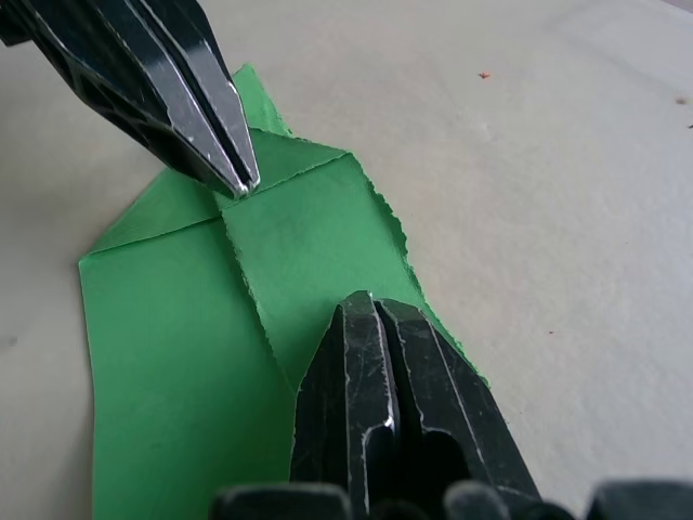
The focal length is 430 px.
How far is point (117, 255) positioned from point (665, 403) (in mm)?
147

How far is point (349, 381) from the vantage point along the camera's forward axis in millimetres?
63

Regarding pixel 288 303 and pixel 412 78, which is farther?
pixel 412 78

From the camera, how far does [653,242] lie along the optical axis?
0.404ft

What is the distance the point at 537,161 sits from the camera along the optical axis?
142mm

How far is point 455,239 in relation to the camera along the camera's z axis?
0.409 feet

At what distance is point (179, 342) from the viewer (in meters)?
0.107

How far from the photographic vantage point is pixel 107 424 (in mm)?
97

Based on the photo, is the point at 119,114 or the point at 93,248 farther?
the point at 93,248

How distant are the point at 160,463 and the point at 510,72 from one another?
177mm

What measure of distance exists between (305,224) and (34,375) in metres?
0.079

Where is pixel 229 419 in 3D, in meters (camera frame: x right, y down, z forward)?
(-0.027, 0.036, 0.096)

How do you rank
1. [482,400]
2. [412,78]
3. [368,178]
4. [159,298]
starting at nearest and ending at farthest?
[482,400] → [159,298] → [368,178] → [412,78]

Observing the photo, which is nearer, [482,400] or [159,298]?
[482,400]

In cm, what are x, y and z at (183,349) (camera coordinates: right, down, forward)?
(-4.1, 2.3, 10.6)

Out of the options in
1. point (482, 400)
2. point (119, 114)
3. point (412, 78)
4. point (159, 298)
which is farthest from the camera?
point (412, 78)

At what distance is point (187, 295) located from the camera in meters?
0.114

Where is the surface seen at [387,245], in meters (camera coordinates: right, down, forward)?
(0.011, -0.004, 0.122)

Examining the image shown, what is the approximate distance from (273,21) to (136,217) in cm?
11.9

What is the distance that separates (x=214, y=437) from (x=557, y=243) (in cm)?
10.5

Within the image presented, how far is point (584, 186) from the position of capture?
0.445ft

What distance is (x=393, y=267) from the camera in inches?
4.63

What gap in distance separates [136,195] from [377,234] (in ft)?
0.262
